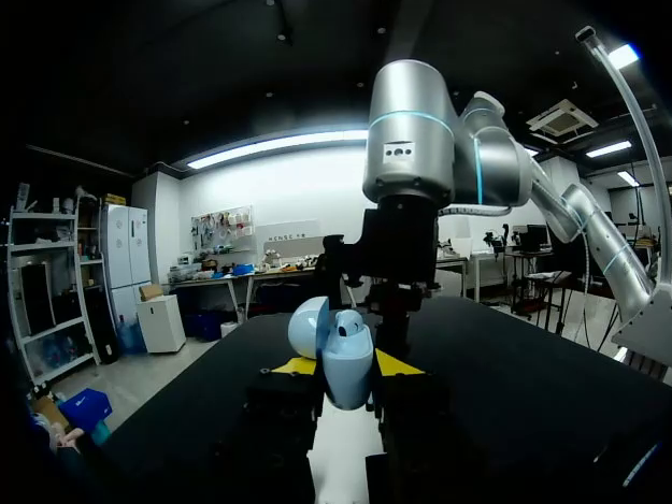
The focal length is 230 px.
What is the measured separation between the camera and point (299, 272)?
100.57 inches

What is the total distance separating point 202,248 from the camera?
3186 millimetres

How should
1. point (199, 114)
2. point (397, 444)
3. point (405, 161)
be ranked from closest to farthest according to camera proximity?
1. point (397, 444)
2. point (405, 161)
3. point (199, 114)

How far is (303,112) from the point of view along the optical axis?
272.1 cm

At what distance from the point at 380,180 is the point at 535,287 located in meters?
3.730

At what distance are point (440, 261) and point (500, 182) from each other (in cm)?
216.7

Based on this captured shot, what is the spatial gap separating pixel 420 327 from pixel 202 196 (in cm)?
385.5

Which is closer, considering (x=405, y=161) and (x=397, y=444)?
(x=397, y=444)

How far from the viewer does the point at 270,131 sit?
272.6 centimetres

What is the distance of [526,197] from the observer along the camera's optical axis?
9.17 inches

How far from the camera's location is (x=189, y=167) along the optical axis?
310.4cm

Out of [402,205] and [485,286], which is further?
[485,286]

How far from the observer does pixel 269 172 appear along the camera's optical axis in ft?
10.532

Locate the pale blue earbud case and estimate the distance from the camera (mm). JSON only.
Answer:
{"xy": [341, 355], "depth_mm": 87}

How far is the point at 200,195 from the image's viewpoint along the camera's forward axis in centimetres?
325.0

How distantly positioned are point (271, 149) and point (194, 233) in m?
1.825

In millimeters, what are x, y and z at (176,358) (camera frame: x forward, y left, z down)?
(1791, 1737, 1091)

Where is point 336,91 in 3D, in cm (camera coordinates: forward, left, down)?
(261.4, 4.2, -225.8)
